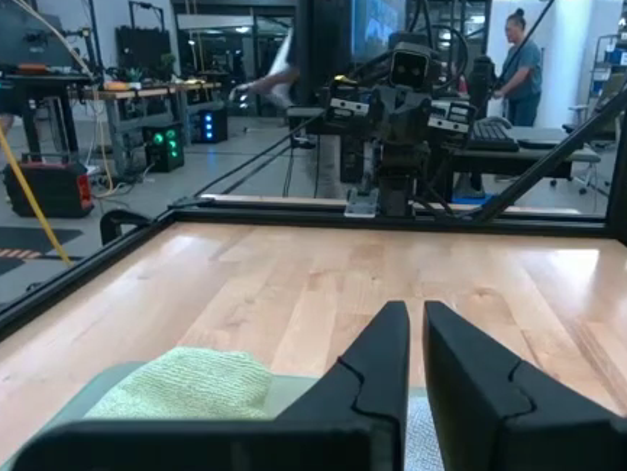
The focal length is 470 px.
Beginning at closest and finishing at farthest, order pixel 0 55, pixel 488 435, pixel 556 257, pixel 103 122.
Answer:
1. pixel 488 435
2. pixel 556 257
3. pixel 0 55
4. pixel 103 122

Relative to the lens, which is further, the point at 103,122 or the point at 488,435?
the point at 103,122

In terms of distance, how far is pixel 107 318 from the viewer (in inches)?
19.80

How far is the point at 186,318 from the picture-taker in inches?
19.59

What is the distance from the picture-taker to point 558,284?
543 millimetres

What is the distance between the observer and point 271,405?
267mm

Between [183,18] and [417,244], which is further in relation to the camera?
[183,18]

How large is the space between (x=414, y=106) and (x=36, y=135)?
4285 millimetres

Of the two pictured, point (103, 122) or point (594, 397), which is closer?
point (594, 397)

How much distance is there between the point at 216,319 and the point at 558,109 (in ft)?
14.974

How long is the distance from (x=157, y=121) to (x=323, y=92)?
183.28 inches

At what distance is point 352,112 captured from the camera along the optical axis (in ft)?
1.922

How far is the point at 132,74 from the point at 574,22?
401.9cm

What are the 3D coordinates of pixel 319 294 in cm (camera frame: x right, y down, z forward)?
(0.8, 6.8, 53.9)

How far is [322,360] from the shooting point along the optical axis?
41.5 cm

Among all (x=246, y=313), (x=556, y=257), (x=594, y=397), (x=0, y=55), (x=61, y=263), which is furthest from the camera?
(x=0, y=55)

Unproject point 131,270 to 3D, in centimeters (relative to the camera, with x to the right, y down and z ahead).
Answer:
(-22.5, 4.4, 61.6)

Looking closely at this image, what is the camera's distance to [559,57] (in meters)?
4.064

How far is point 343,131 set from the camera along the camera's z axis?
0.594m

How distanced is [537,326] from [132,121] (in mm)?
4807

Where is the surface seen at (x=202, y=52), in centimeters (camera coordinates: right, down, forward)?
(-111.2, -184.9, 495.1)

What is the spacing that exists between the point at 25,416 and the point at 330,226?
0.490 m

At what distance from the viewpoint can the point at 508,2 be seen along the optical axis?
3.913 meters
